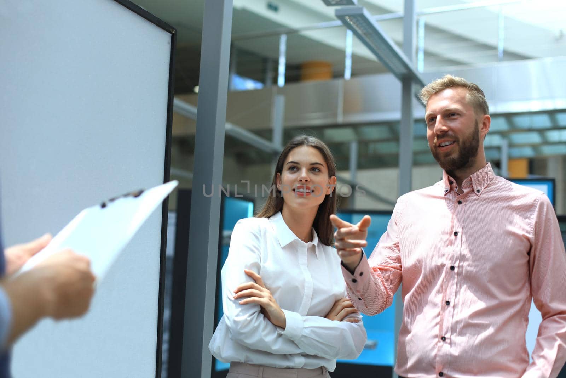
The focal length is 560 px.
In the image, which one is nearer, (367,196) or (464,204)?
(464,204)

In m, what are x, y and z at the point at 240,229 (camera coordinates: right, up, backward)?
(-0.14, -0.14, -1.91)

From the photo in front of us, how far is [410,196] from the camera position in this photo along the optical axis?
2.04 m

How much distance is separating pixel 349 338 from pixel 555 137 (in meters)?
8.04

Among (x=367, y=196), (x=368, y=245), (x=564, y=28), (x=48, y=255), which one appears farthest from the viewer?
(x=367, y=196)

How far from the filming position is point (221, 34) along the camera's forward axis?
1.84m

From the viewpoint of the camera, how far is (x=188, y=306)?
5.95 ft

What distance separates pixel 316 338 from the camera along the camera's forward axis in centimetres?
176

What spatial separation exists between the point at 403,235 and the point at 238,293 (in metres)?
0.62

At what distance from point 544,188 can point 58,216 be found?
3.71 metres

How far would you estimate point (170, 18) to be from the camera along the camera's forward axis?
232cm

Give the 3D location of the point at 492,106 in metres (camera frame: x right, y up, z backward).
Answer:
(2.80, 1.11, -7.53)

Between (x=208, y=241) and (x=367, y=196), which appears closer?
(x=208, y=241)

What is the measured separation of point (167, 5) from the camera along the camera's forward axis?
3045 millimetres

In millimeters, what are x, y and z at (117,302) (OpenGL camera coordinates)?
(-468, -319, -1594)

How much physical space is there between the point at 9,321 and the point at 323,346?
1243mm

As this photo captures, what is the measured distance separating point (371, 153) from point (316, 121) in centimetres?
229

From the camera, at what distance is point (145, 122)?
170cm

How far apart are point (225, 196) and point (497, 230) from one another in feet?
8.50

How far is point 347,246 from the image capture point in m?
1.58

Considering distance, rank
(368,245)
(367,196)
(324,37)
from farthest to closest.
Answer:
(367,196), (324,37), (368,245)

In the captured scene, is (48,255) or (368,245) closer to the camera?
(48,255)

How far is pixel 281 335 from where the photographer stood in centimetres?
176
